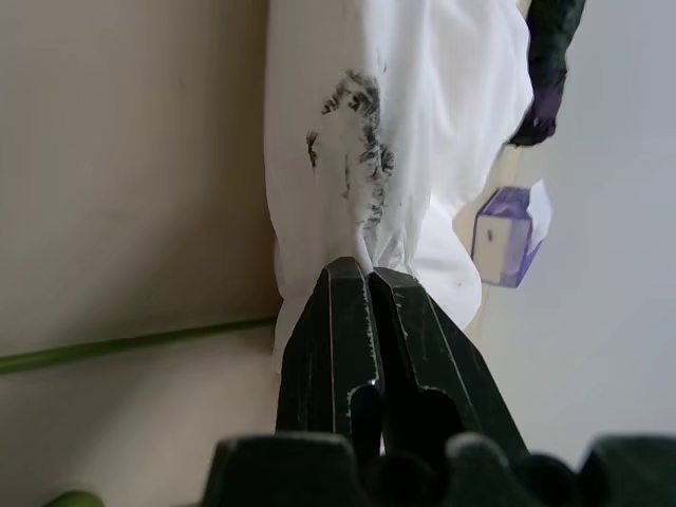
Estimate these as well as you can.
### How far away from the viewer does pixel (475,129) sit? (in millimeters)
I'd estimate 161 millimeters.

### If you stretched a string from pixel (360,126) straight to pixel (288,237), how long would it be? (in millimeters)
Approximately 39 millimeters.

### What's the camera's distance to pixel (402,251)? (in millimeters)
The depth is 98 millimeters.

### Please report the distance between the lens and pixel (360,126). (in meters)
Its depth is about 0.077 meters.

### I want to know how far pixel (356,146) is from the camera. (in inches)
I'd say 3.1 inches.

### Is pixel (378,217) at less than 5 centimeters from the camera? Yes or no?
No.

